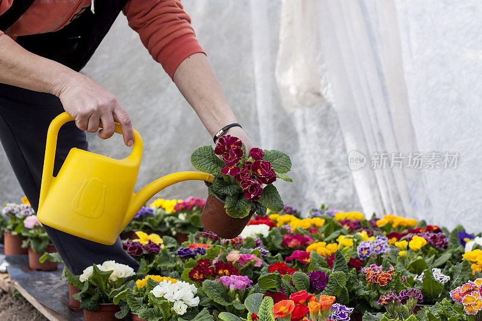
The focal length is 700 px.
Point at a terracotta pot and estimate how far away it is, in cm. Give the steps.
Location: (222, 219)
Edge pixels: (204, 207), (240, 232)
Size in pixels = sqrt((240 - 204)^2 + (232 - 207)^2) = 44 px
Actual size ≈ 8.7 cm
Distance = focal length * actual size / size in pixels = 700 * 8.7 / 44 = 138.4 cm
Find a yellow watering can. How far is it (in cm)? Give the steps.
Location: (96, 188)
Edge pixels: (40, 191), (212, 180)
Size in pixels = sqrt((212 - 40)^2 + (191 - 180)^2) = 172 px
Actual size ≈ 31.7 cm
Distance = focal length * actual size / size in pixels = 700 * 31.7 / 172 = 129.0 cm
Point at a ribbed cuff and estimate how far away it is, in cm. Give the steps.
Location: (178, 52)
Edge pixels: (162, 65), (196, 38)
Size in pixels = sqrt((196 - 162)^2 + (65 - 38)^2) = 43 px
Actual size ≈ 9.6 cm
Distance = focal length * actual size / size in pixels = 700 * 9.6 / 43 = 156.3 cm
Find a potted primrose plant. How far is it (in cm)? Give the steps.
Location: (239, 183)
Edge pixels: (217, 233), (255, 148)
Size in pixels = sqrt((255 - 217)^2 + (233 - 148)^2) = 93 px
Actual size ≈ 18.0 cm
Distance = focal length * actual size / size in pixels = 700 * 18.0 / 93 = 135.5 cm
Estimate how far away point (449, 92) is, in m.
2.173
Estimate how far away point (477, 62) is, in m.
2.079
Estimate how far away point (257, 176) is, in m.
1.326
